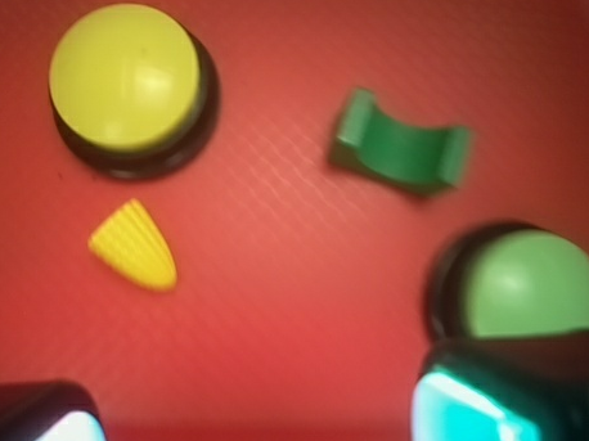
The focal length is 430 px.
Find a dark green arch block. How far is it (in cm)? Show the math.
Pixel: (403, 154)
Edge pixels: (338, 122), (462, 169)
Span in pixels = √((462 − 338)² + (169 − 122)²) = 133 px
Physical span ≈ 6.1 cm
Distance = focal length × physical span ÷ span in pixels = 430 × 6.1 ÷ 133 = 19.7 cm
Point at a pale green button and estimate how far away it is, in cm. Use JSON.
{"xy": [535, 287], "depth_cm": 18.0}
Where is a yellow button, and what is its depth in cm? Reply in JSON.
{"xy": [127, 76], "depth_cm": 18.8}
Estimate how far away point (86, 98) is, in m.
0.190
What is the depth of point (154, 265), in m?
0.201
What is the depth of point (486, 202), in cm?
22.1
